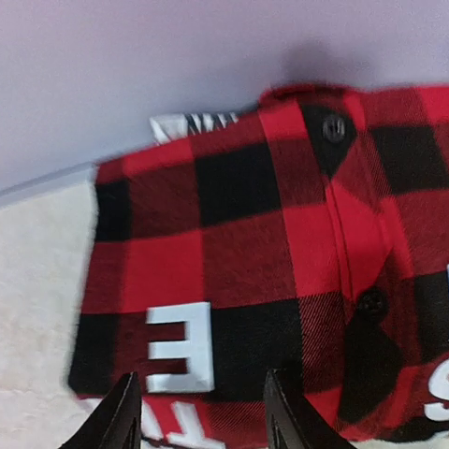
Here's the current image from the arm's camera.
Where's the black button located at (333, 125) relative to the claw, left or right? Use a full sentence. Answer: Relative to my fingers, the black button located at (333, 125) is on my right.
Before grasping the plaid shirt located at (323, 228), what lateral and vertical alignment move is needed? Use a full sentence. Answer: Along its own axes, the gripper should go toward the plaid shirt located at (323, 228) by 5 centimetres to the right and 3 centimetres up.
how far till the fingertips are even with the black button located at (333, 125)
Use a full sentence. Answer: In the pointing direction, the distance still to close between the jaws and the black button located at (333, 125) is 8 centimetres.
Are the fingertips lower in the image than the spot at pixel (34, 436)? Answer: No.
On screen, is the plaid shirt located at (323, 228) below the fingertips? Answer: No.
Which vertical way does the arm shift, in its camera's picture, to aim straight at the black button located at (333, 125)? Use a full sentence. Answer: Aiming the end effector at the black button located at (333, 125) requires, in the camera image, a move up.
